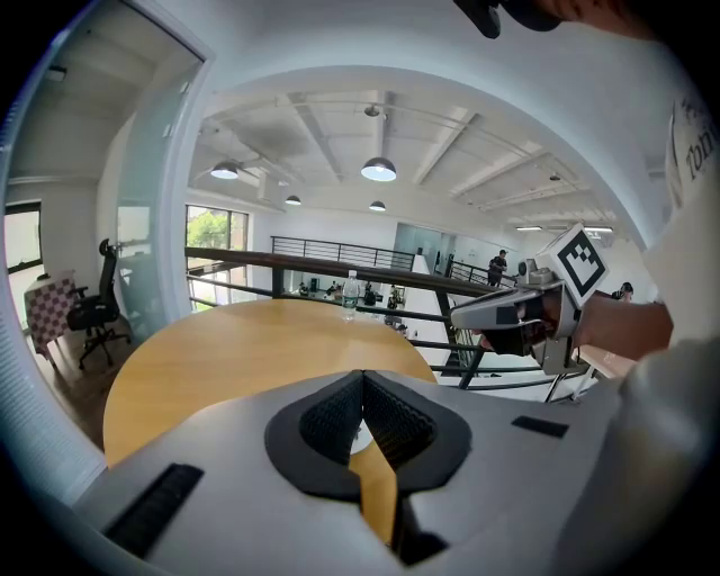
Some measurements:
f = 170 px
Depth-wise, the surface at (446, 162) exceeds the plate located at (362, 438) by 3.5 meters.
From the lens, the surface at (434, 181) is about 5.0 meters away.
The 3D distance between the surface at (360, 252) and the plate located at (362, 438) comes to 6.3 meters.
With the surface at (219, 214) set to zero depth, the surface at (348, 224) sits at 2.0 meters.
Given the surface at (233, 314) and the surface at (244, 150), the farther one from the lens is the surface at (244, 150).
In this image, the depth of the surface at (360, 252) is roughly 6.3 meters.
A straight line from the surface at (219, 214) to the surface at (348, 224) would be 4.4 meters long.
